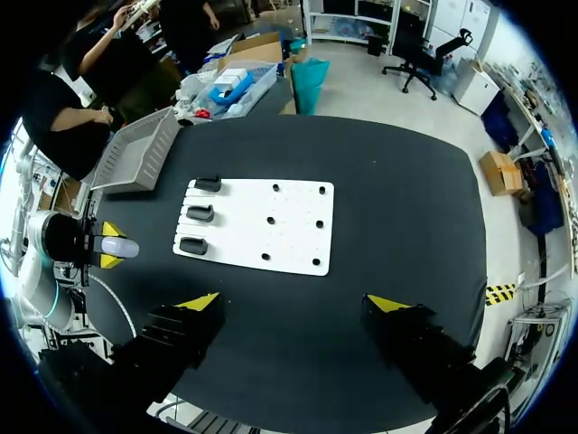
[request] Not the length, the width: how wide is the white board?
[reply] Around 156 mm across.
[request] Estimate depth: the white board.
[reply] 319 mm from the camera.
